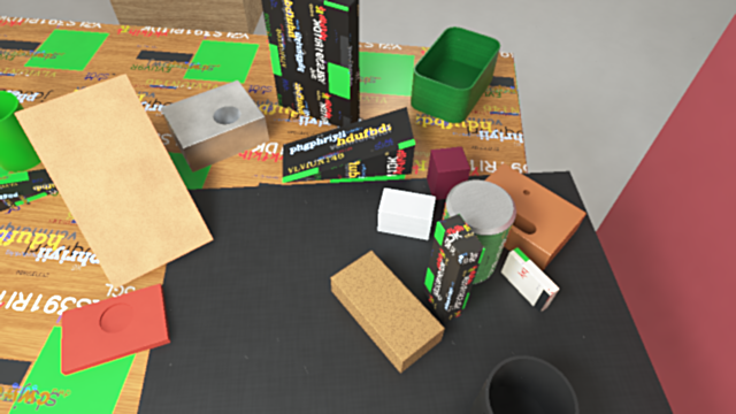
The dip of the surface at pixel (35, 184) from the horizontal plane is 15°.
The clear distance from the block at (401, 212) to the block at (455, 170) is 28 millimetres.
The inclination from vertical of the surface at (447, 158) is 90°.
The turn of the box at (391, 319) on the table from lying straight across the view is 52°.
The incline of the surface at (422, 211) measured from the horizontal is 0°.
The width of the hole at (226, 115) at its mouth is 38 millimetres.
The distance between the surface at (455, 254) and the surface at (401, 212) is 151 millimetres.
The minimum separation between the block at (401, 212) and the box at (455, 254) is 63 millimetres.
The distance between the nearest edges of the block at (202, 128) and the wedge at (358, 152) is 21 millimetres.
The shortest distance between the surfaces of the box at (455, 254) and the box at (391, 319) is 16 millimetres.
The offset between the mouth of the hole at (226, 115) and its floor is 29 millimetres.
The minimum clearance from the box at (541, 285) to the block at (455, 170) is 118 millimetres.
